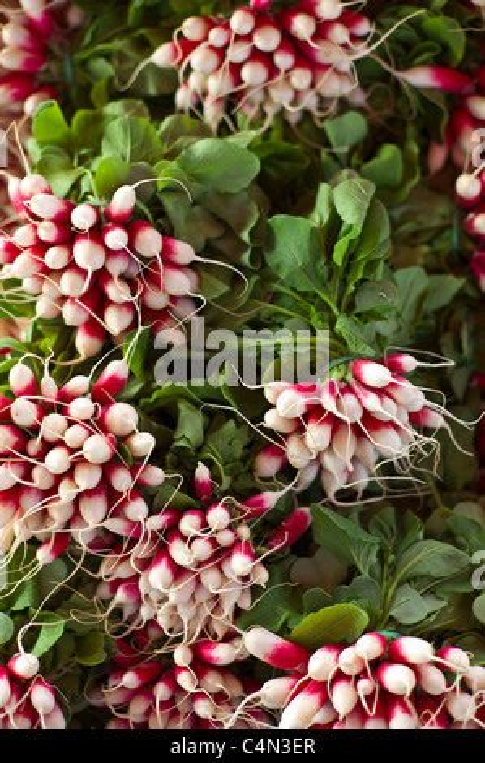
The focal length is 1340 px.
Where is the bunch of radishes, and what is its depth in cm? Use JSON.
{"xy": [193, 565], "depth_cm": 87.5}
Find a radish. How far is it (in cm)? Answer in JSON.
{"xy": [276, 650], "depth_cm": 86.3}
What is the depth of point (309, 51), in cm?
96.4
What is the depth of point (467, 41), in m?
1.016
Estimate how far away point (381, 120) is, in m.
1.032
